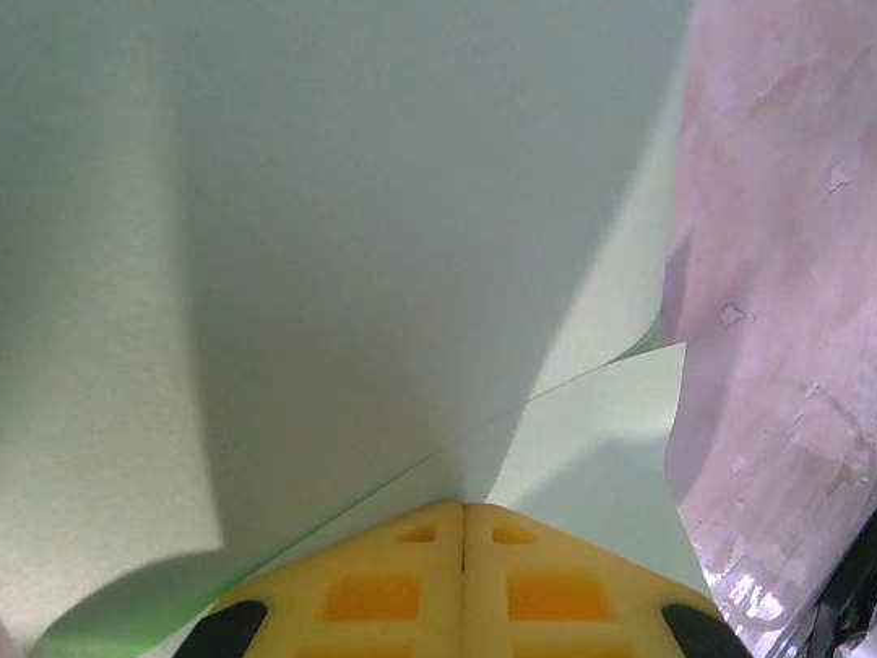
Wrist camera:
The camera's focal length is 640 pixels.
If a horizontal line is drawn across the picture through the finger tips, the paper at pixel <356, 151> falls above it.
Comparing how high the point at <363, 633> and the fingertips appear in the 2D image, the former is lower.
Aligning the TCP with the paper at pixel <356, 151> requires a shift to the left.
